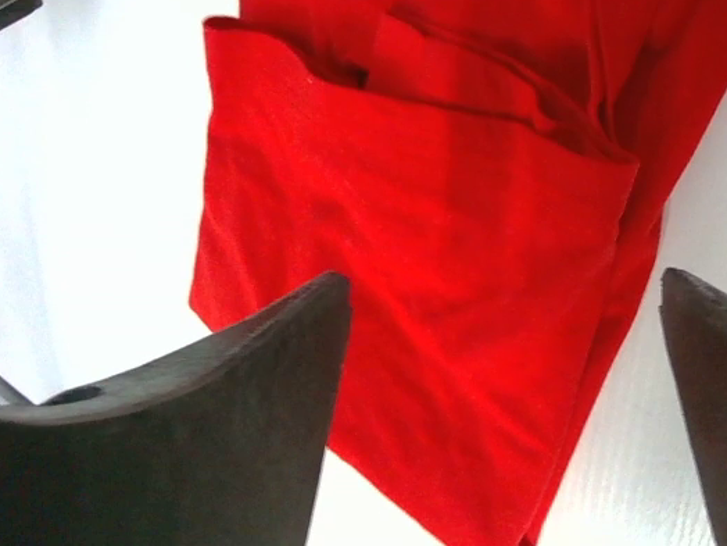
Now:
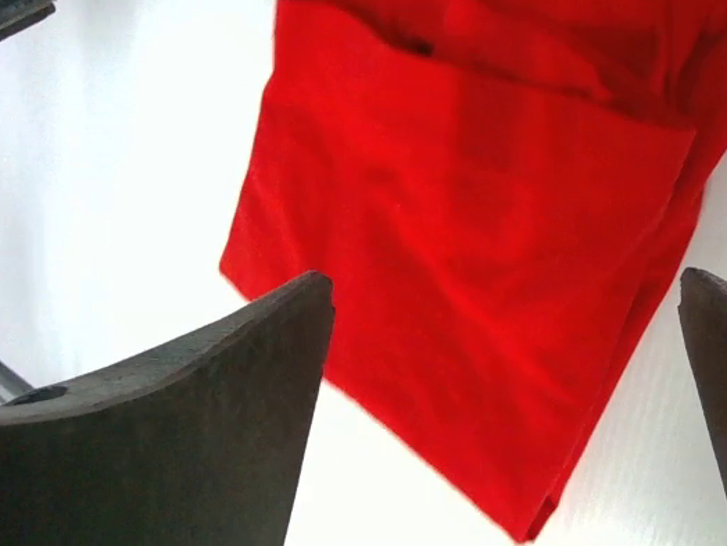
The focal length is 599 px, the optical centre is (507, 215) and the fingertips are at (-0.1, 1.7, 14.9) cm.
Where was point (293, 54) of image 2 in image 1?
[230, 85]
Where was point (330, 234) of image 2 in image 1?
[286, 270]
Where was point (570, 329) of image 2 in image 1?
[530, 370]
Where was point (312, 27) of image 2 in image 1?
[245, 56]
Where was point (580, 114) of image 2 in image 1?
[523, 144]
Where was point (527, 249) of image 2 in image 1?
[480, 286]
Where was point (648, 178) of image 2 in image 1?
[596, 212]
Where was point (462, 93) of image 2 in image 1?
[402, 123]
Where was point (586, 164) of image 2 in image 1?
[532, 197]
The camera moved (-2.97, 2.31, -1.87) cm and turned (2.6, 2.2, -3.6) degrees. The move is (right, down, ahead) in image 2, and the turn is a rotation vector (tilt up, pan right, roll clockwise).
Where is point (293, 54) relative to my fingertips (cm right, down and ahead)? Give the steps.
Match in image 1: (230, 85)
Lens distortion: small
Without the rotation = (230, 85) rotated by (-2.6, -2.2, 3.6) degrees = (212, 93)
Disparity in x = 212 - 293 = -81 px
Pixels from centre = 212 - 507 = -295 px
Depth = (focal length * move right - pixels from centre * move ahead) / disparity = (599 * (-2.97) - (-295) * (-1.87)) / (-81) = (-1779.03 - 551.65) / (-81) = -2330.68 / (-81) = 28.8 cm
Right of the camera = (x - centre x) * depth / focal length = (293 - 507) * 28.8 / 599 = -10.3 cm
Down from the camera = (y - centre y) * depth / focal length = (54 - 215) * 28.8 / 599 = -7.7 cm
From the fingertips = (right, down, depth) - fingertips = (-10.3, -7.7, 28.8) - (-0.1, 1.7, 14.9) = (-10.2, -9.4, 13.9) cm
Between the fingers? no
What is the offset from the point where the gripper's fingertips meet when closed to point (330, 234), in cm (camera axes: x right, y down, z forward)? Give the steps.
Match in image 1: (286, 270)
Lens distortion: small
Without the rotation = (286, 270) rotated by (-2.6, -2.2, 3.6) degrees = (254, 284)
Disparity in x = 254 - 330 = -76 px
Pixels from centre = 254 - 507 = -253 px
Depth = (focal length * move right - pixels from centre * move ahead) / disparity = (599 * (-2.97) - (-253) * (-1.87)) / (-76) = (-1779.03 - 473.11) / (-76) = -2252.14 / (-76) = 29.6 cm
Right of the camera = (x - centre x) * depth / focal length = (330 - 507) * 29.6 / 599 = -8.7 cm
Down from the camera = (y - centre y) * depth / focal length = (234 - 215) * 29.6 / 599 = 0.9 cm
From the fingertips = (right, down, depth) - fingertips = (-8.7, 0.9, 29.6) - (-0.1, 1.7, 14.9) = (-8.6, -0.8, 14.7) cm
Between the fingers? no
